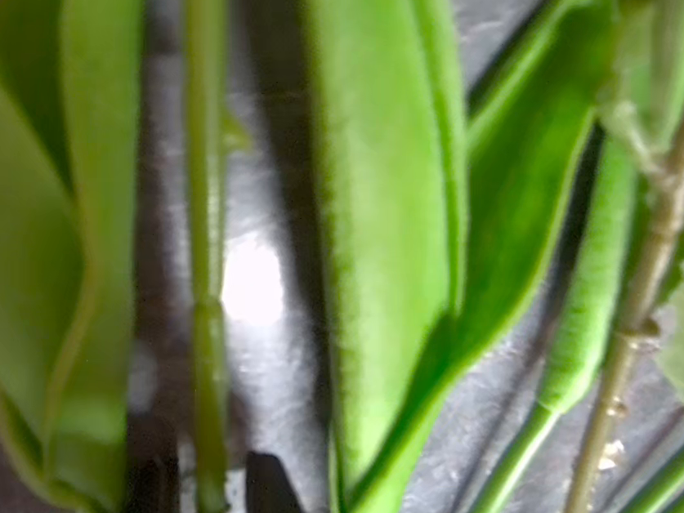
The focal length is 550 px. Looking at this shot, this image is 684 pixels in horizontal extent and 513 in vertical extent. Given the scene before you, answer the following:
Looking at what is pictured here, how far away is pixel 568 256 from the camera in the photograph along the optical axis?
11.7 centimetres

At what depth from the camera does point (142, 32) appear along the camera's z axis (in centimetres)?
6.2

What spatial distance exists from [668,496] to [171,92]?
15.5cm

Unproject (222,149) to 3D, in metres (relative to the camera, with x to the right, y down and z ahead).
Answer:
(-0.016, -0.013, 0.071)

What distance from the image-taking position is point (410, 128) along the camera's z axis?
6.5 cm

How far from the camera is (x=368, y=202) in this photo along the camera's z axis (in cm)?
6.9

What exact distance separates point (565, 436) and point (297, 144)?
0.326 ft

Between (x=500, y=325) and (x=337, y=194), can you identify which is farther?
(x=500, y=325)

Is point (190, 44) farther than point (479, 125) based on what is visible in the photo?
No

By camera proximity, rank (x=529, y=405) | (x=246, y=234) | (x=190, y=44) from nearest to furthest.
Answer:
1. (x=190, y=44)
2. (x=246, y=234)
3. (x=529, y=405)

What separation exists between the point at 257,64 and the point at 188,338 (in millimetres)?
41

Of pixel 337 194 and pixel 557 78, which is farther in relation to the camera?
pixel 557 78

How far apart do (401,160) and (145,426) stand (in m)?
0.059

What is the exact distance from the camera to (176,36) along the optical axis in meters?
0.064

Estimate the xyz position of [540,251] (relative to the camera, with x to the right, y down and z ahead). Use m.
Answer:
(0.027, -0.001, 0.089)

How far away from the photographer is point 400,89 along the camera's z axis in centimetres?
6.1

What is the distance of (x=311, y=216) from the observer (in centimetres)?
8.7

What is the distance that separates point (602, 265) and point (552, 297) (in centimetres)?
1.5

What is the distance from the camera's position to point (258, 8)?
2.65 inches

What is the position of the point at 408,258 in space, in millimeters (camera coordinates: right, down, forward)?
(8, 0, 78)

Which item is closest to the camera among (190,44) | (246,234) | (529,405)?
(190,44)

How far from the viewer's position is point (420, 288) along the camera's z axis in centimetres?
8.2

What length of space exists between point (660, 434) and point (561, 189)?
10.1 centimetres
